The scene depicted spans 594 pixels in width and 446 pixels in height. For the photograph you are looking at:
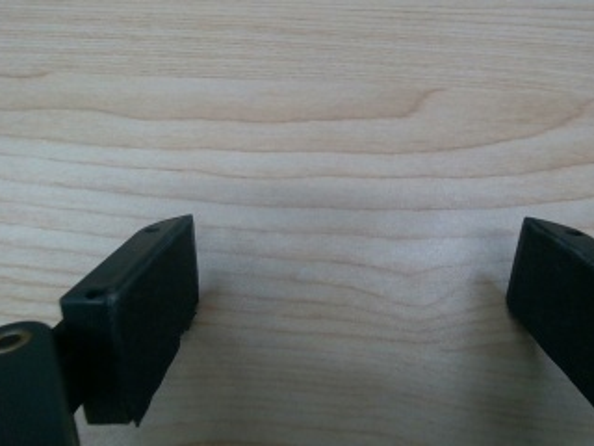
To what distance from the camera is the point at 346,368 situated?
0.094 metres

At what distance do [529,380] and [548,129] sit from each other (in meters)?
0.078

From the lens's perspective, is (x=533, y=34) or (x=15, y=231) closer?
(x=15, y=231)

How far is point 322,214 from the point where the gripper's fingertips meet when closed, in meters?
0.011

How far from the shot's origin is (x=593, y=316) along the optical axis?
0.065m

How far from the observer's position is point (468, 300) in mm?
100

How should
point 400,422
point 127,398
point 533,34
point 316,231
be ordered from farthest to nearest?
1. point 533,34
2. point 316,231
3. point 400,422
4. point 127,398

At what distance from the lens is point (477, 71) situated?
5.38 inches

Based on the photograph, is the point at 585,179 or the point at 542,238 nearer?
the point at 542,238

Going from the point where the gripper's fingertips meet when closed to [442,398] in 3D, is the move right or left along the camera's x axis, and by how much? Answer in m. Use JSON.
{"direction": "right", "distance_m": 0.020}

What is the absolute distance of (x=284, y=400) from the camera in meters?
0.091

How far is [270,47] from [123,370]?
0.121 m

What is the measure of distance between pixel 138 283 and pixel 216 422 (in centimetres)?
4.3

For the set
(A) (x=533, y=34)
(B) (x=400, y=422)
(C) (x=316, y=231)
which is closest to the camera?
(B) (x=400, y=422)

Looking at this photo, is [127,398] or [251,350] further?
[251,350]

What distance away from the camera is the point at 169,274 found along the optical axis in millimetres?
77

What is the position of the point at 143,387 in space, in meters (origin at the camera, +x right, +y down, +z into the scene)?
(-0.026, 0.028, 0.068)

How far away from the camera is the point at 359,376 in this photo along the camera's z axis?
93 mm

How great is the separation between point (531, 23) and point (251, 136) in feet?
0.379

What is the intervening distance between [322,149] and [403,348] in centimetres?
6.2

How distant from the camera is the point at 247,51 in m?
0.145

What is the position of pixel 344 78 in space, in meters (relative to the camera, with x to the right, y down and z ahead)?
(0.016, -0.049, 0.137)

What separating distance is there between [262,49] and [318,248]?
8.0 centimetres

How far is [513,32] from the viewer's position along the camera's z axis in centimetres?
14.5

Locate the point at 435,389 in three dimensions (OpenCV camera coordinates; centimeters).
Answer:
(3.2, 3.8, 9.1)

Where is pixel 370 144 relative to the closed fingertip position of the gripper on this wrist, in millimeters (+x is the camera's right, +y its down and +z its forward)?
(9, -31, 12)

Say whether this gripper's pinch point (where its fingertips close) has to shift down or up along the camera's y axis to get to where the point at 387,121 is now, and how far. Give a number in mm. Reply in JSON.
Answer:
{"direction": "up", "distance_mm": 39}
